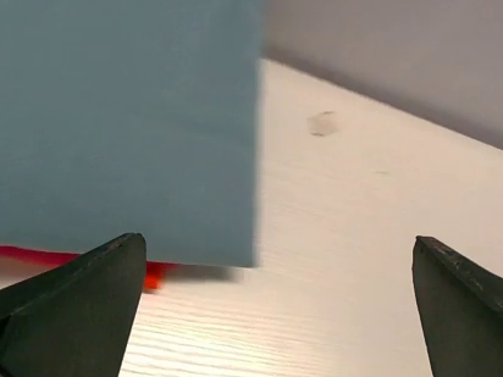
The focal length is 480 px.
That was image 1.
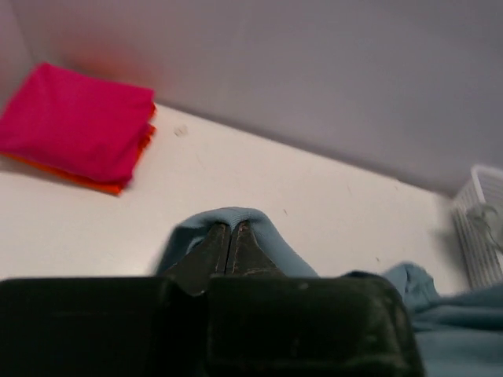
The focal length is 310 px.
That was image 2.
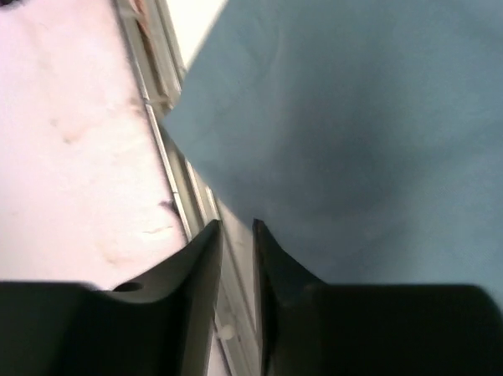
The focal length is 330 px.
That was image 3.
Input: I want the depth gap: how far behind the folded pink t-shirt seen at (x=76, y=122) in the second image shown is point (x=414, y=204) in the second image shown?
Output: Roughly 231mm.
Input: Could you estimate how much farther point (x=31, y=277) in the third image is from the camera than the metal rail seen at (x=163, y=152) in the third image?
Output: About 130mm further away.
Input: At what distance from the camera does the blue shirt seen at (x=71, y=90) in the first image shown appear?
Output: 279mm from the camera.
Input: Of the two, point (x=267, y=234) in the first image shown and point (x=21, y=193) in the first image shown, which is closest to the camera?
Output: Should be point (x=21, y=193) in the first image shown.
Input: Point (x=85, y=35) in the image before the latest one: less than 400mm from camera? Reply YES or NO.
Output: NO
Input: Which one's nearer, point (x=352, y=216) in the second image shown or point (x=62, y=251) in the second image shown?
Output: Going with point (x=62, y=251) in the second image shown.
